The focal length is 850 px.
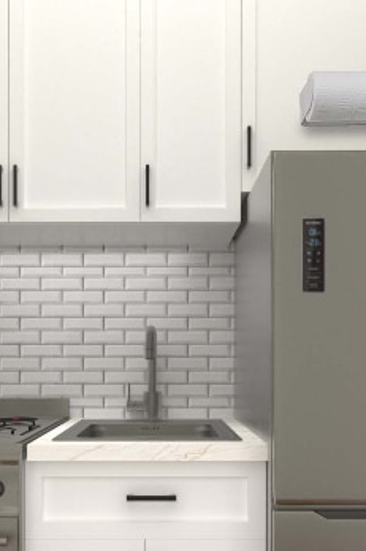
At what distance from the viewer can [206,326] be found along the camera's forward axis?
321 centimetres

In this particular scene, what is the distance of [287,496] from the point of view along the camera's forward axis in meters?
2.03

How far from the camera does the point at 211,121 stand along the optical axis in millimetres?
2755

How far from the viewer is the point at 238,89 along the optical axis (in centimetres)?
276

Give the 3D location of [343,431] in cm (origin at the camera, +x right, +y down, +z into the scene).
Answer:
(39, 38, 204)

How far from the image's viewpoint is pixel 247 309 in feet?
8.79

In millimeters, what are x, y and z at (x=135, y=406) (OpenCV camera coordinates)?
(-175, 483, 3097)

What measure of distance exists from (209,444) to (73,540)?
436 mm

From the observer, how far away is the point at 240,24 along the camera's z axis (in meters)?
2.79

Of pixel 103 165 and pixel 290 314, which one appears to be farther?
pixel 103 165

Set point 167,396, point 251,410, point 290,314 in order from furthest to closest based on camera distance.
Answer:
point 167,396, point 251,410, point 290,314

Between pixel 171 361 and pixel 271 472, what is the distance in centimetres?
115

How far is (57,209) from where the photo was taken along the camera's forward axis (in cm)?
271

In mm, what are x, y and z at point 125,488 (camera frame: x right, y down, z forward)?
(-149, 556, 2170)

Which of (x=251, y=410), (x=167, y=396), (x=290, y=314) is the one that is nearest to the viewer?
(x=290, y=314)

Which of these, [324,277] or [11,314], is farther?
[11,314]

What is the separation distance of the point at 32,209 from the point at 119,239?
1.50ft

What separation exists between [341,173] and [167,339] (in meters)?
1.28

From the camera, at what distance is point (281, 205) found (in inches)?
82.5

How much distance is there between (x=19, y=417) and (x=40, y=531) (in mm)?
964

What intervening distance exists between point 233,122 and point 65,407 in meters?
1.19

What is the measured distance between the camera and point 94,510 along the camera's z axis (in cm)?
216

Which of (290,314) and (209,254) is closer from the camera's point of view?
(290,314)
